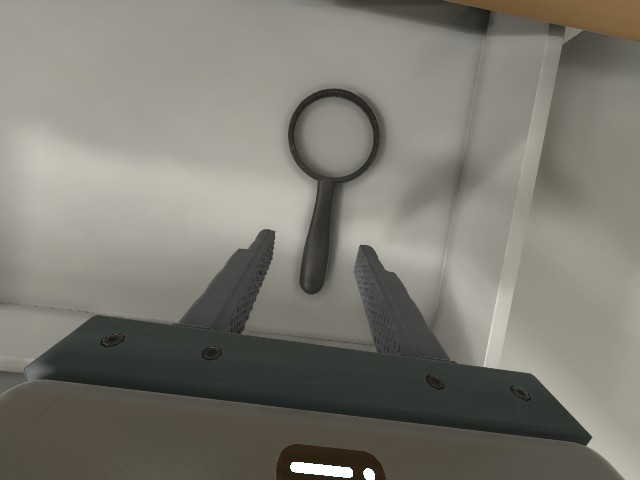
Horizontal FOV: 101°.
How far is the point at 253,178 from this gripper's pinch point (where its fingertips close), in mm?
99

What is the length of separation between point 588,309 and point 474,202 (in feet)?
1.043

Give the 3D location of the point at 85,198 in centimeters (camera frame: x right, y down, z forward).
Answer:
(-21.4, -3.8, 24.4)

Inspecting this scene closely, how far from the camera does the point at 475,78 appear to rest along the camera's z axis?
0.257m

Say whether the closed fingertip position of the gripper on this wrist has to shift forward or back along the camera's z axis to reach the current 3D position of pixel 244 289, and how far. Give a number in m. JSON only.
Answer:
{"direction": "back", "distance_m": 0.090}

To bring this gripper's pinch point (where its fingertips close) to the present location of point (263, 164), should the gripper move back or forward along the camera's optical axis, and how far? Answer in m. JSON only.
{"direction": "forward", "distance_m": 0.043}

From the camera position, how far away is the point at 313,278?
0.799 ft

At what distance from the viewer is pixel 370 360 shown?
7.4 cm

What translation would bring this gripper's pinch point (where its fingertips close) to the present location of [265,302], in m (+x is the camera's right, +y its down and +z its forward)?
(-0.050, 0.052, 0.053)

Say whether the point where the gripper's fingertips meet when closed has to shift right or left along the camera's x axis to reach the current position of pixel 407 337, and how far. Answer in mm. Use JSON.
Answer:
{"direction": "right", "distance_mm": 38}

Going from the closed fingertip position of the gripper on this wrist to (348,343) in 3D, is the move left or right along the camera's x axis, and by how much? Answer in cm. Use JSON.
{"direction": "right", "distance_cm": 3.2}

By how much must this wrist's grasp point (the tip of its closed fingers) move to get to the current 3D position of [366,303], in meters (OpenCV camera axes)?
(0.031, 0.029, -0.048)

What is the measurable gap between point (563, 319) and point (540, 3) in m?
0.458

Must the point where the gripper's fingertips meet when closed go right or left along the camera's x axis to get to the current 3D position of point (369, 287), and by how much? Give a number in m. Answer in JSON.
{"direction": "right", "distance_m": 0.033}

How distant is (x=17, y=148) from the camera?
0.237 metres

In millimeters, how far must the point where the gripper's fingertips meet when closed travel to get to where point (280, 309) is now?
88

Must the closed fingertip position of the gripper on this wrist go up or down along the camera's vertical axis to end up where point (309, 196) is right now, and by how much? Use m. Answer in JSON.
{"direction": "up", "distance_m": 0.051}

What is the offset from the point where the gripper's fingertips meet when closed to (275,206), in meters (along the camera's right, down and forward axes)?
(-0.039, -0.041, 0.046)

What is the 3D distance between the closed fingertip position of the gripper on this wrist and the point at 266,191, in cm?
8.5
